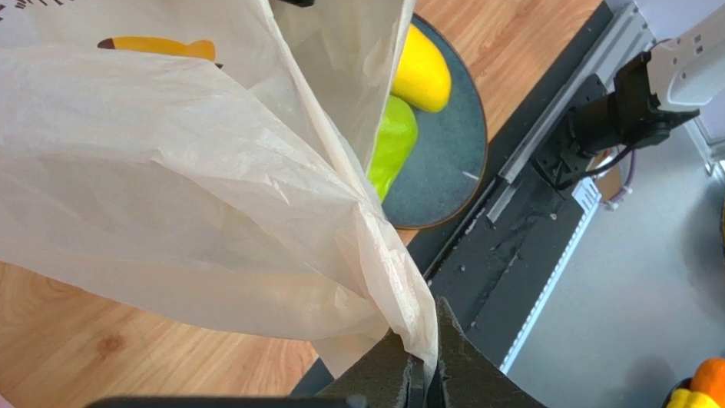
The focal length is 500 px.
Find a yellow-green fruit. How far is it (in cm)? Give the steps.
Position in the image: (420, 86)
Endpoints: (416, 106), (434, 45)
Span in pixels = sqrt((434 - 416)^2 + (106 - 45)^2) = 64 px
Physical span ≈ 5.6 cm
Distance = focal length * physical span / span in pixels = 500 * 5.6 / 64 = 43.8 cm
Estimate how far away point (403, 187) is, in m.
0.452
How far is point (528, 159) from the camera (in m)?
0.577
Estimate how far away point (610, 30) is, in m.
0.734
